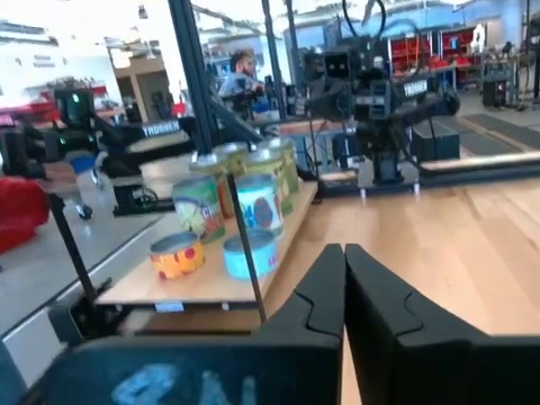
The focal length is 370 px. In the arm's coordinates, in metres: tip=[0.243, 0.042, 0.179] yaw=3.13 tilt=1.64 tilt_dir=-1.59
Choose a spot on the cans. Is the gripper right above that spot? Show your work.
Cans: at (261, 207)
Where the gripper would land: below the picture
Error right in the picture: about -0.092 m
Error up in the picture: about 0.348 m
Picture right, in the arm's axes = (cos(yaw), sin(yaw)) = (cos(3.13), sin(3.13)) = (-1.000, 0.012)
Picture up, in the arm's axes = (-sin(yaw), cos(yaw)) = (-0.012, -1.000)
Move = error right * picture right + error up * picture up = -0.092 * (-1.000, 0.012) + 0.348 * (-0.012, -1.000) = (0.088, -0.349) m
Target = tip + move = (0.243, 0.042) + (0.088, -0.349) = (0.331, -0.307) m
Distance to move = sqrt(0.088^2 + (-0.349)^2) = 0.360 m
Lined up (within 0.02 m)? 0.360 >= 0.02, so no
